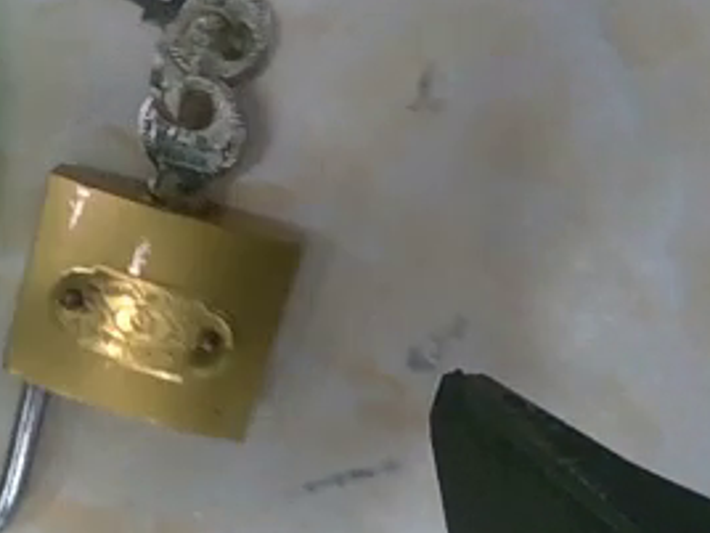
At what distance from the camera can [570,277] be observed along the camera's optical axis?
0.171m

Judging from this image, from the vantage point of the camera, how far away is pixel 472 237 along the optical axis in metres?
0.168

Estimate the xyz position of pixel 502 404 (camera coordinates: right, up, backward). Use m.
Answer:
(0.016, -0.015, -0.131)

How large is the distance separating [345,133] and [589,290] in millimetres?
42

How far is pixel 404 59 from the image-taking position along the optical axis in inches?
6.33

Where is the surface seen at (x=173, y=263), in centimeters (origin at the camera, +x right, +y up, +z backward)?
(-2.5, 0.0, -15.8)

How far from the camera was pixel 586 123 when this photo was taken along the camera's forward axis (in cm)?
16.4

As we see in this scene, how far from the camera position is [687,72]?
0.535 feet

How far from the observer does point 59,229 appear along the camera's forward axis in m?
0.155

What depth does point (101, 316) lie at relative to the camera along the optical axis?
0.521ft

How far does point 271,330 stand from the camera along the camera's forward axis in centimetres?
16.1

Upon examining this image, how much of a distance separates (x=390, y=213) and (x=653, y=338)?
42 millimetres

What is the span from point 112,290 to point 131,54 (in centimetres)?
3.3

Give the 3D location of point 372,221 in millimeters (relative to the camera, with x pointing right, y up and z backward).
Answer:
(2, 7, -167)

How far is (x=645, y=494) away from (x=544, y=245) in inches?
2.65

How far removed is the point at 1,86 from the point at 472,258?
0.072 meters

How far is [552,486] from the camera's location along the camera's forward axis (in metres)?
0.110

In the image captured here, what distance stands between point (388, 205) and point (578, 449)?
0.058m
